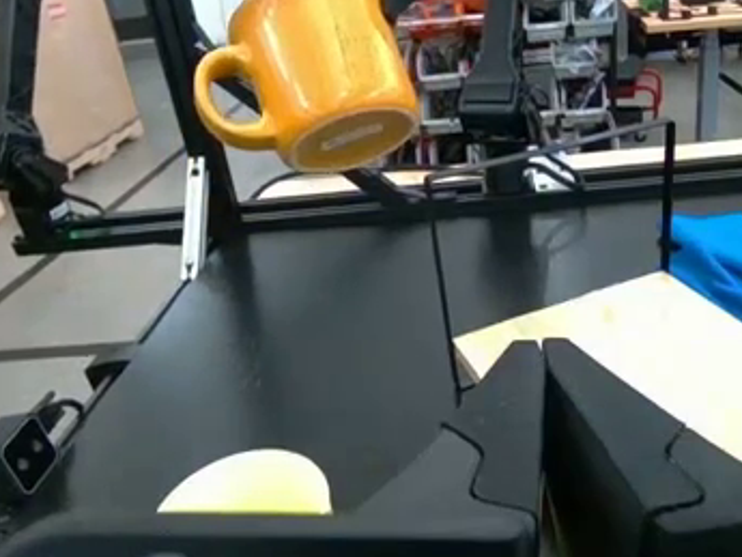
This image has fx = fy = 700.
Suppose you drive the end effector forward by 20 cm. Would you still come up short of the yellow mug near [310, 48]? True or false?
true
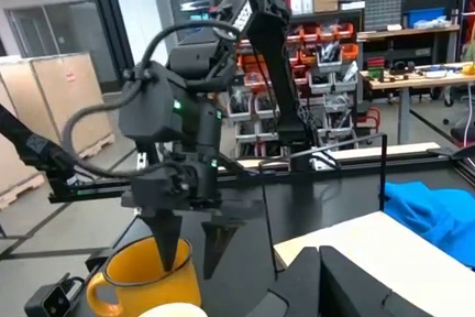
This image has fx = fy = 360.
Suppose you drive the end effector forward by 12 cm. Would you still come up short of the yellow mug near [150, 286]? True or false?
true
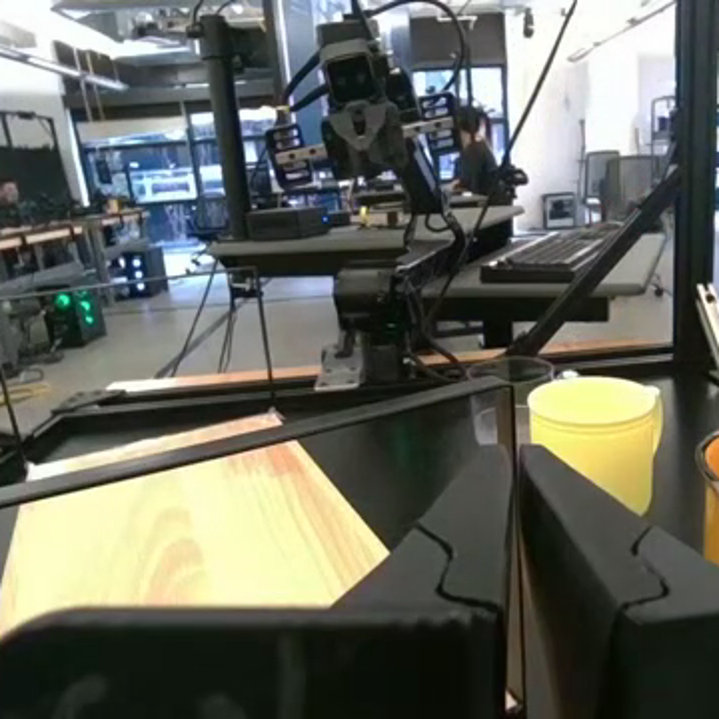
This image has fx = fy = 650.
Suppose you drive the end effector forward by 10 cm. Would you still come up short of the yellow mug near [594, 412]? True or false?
true
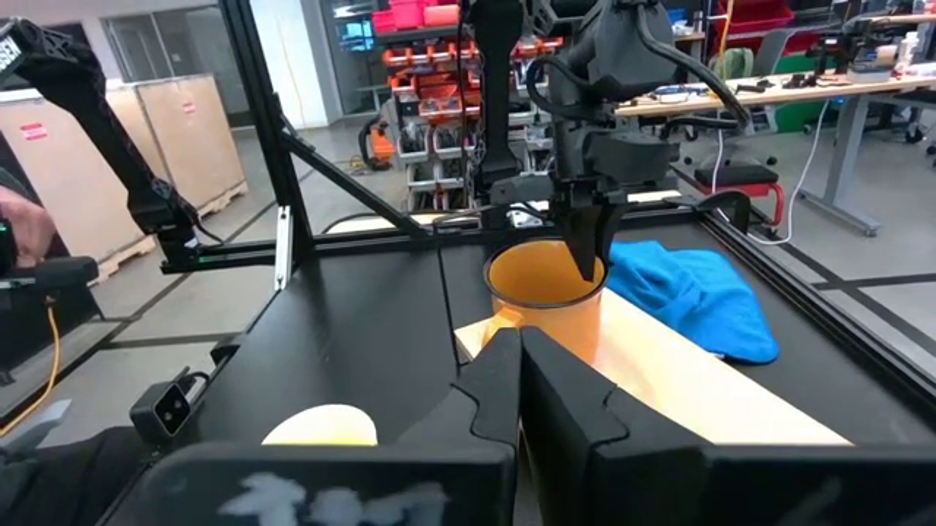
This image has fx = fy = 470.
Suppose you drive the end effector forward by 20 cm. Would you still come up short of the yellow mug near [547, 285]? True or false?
true
